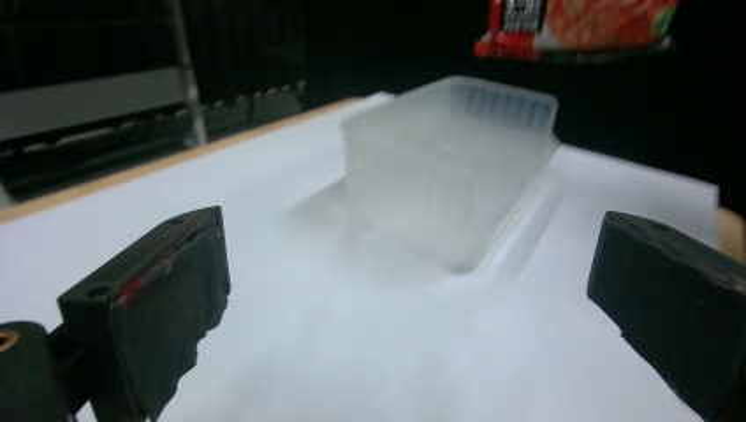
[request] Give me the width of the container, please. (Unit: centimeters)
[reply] 15.6 centimetres
